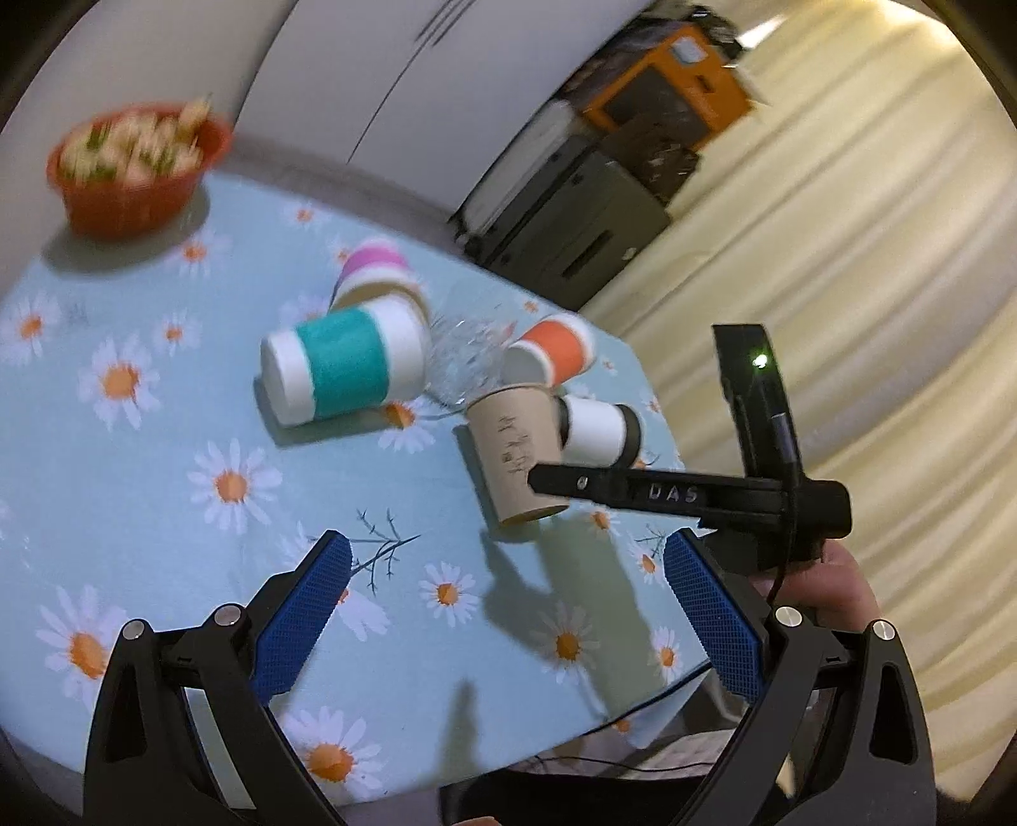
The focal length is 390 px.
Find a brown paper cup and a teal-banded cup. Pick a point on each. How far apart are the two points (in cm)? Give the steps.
Brown paper cup: pixel (513, 422), depth ~ 26.6 cm
Teal-banded cup: pixel (358, 356), depth ~ 20.6 cm
Difference across the image ~ 9.5 cm
Depth difference = 26.6 - 20.6 = 6.0 cm
Total distance = sqrt(difference across the image**2 + depth difference**2) = sqrt(9.5**2 + 6.0**2) = 11.2 cm
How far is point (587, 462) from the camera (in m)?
0.337
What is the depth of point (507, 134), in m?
1.188
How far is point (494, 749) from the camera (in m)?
0.176
